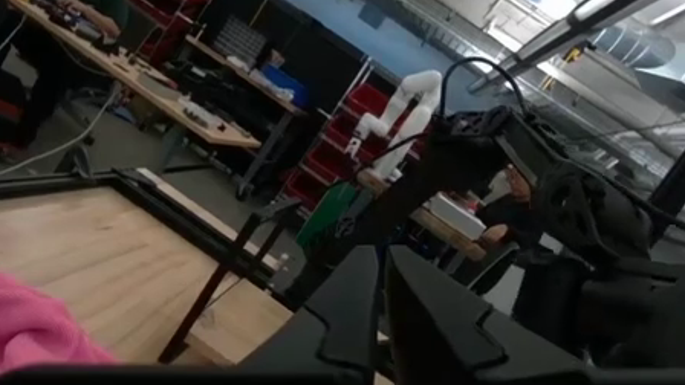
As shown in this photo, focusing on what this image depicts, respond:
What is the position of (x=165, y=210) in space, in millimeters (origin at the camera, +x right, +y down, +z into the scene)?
(-288, 28, 803)

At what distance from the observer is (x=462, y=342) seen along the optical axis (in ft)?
0.211

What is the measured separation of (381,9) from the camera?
15.042ft

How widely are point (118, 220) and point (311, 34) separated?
412.0 centimetres

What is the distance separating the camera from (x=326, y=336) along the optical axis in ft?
0.214

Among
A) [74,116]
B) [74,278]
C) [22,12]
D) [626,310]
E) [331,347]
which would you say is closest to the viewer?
[331,347]

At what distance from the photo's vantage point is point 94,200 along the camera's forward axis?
717 millimetres

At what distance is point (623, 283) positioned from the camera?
1.075ft

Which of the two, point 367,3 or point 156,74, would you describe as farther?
point 367,3

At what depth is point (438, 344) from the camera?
69mm

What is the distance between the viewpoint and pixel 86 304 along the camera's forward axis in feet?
1.636

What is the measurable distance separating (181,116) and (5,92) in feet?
3.469

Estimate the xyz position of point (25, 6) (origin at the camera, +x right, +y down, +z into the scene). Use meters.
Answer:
(-1.386, -0.812, 2.116)

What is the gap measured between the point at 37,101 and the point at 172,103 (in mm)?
812

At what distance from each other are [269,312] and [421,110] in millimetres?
2263

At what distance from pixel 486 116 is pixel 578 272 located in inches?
9.87

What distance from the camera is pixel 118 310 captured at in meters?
0.521

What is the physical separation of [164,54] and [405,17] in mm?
2229

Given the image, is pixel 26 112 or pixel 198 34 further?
pixel 198 34

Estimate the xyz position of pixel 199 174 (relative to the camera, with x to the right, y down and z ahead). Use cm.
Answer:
(-119.0, -14.7, 410.5)

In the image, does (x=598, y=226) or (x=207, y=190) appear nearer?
(x=598, y=226)

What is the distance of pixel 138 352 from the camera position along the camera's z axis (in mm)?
483

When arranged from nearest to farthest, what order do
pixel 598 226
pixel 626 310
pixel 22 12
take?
1. pixel 626 310
2. pixel 598 226
3. pixel 22 12
